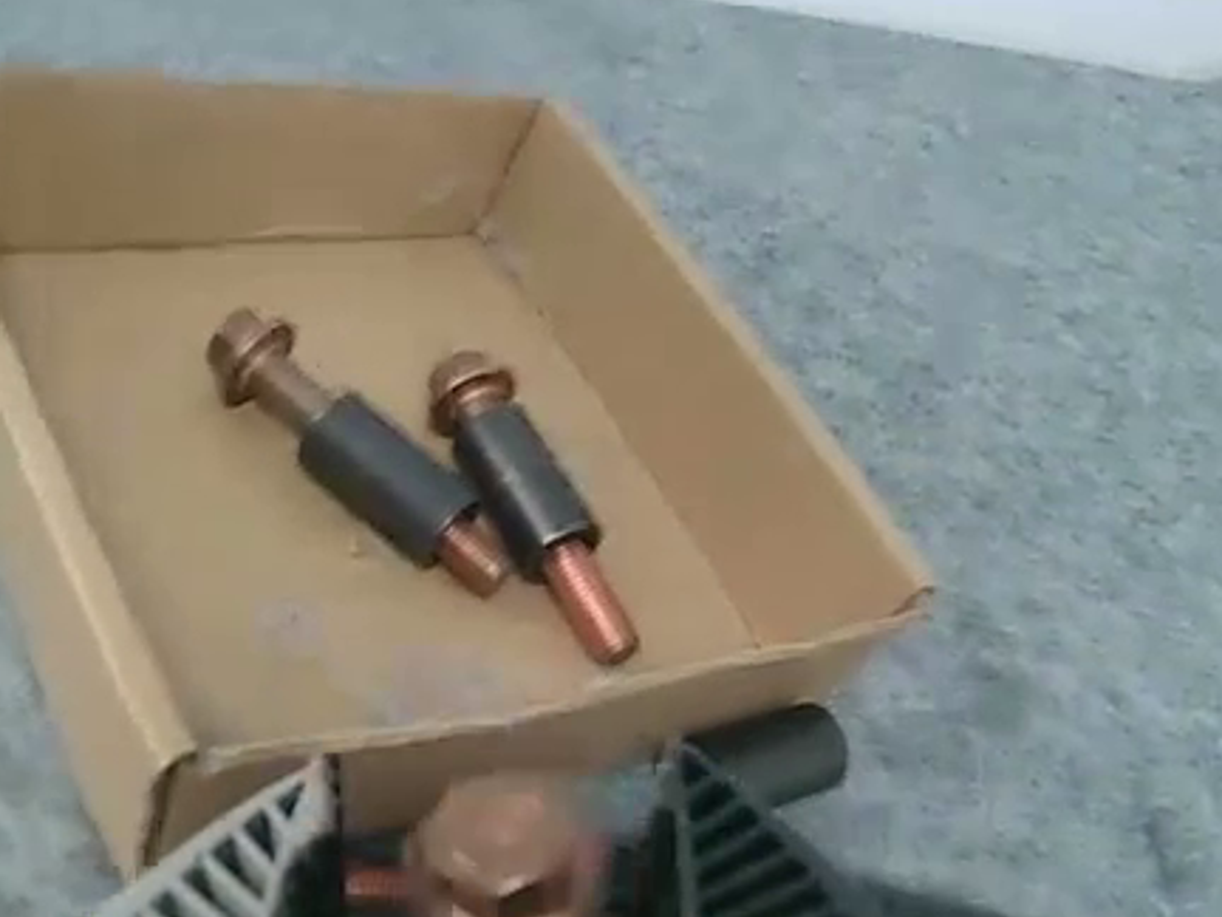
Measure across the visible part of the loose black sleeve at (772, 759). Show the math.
Real size ≈ 1.6 cm
Endpoints: (758, 717), (787, 802)
Size in the image = √((787 − 758)² + (802 − 717)²) = 90 px
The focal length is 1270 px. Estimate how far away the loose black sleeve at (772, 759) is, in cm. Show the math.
Distance = focal length × real size ÷ size in the image = 1270 × 1.6 ÷ 90 = 22.6 cm
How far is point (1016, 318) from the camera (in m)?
0.379
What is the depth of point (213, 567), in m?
0.227
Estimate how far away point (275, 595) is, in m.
0.227
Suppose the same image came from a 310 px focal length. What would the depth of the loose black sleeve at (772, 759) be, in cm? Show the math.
Distance = focal length × real size ÷ size in the image = 310 × 1.6 ÷ 90 = 5.5 cm
